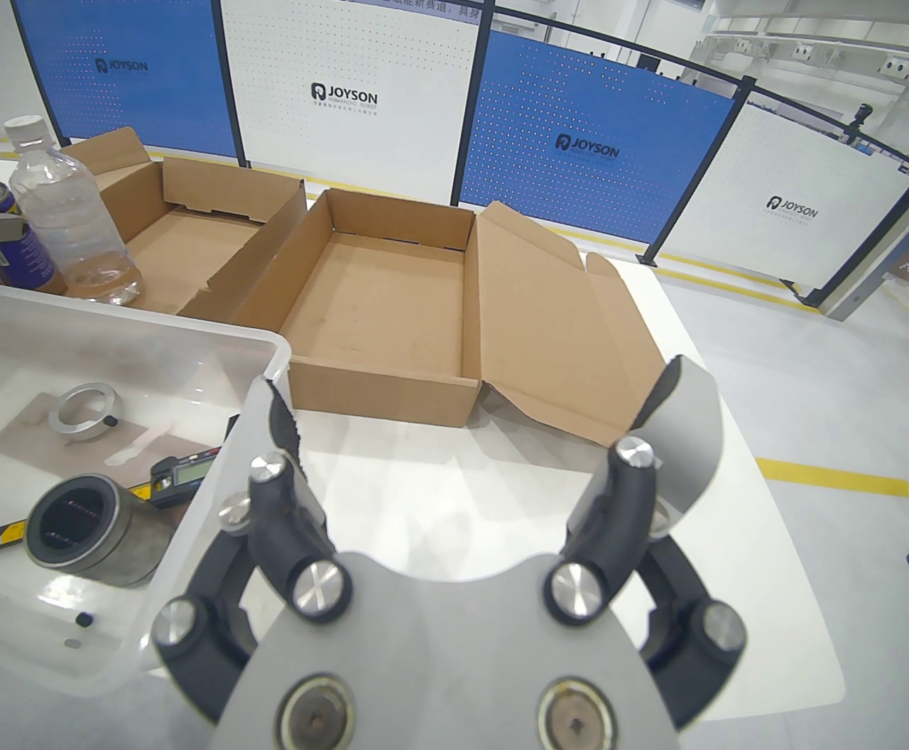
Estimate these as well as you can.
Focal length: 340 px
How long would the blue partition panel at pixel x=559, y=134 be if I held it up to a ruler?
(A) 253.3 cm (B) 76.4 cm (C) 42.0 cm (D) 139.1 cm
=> D
